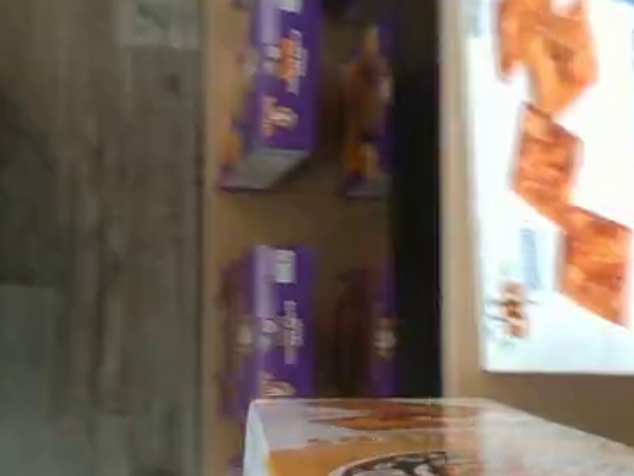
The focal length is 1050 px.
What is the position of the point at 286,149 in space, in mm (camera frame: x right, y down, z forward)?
(-24, -69, 834)

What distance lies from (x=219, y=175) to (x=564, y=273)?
2.381ft

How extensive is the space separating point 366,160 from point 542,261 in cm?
63.3

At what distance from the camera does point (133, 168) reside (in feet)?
3.524

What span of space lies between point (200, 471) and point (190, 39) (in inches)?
17.42

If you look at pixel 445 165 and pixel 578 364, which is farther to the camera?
pixel 445 165

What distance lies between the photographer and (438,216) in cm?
38.7

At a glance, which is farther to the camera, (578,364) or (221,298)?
(221,298)

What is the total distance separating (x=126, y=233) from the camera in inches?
41.87

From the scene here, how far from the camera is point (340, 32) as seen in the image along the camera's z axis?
3.529ft

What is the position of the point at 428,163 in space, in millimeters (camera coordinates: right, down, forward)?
(42, -28, 398)

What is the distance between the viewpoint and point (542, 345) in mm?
322

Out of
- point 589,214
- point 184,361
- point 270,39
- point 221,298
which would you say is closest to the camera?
point 589,214

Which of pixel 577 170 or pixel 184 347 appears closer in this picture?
pixel 577 170

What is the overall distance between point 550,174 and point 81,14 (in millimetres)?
855

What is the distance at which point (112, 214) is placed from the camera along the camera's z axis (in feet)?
3.487

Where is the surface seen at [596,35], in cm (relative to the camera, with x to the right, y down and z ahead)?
(7.4, -5.4, 28.7)

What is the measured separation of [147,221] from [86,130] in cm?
10.9

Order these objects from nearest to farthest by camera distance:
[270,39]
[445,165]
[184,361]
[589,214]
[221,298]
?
1. [589,214]
2. [445,165]
3. [270,39]
4. [221,298]
5. [184,361]

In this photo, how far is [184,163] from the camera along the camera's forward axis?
3.569 ft

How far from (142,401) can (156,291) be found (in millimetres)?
112

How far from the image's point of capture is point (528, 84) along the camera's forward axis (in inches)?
12.89

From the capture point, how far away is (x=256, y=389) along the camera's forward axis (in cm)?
80.8
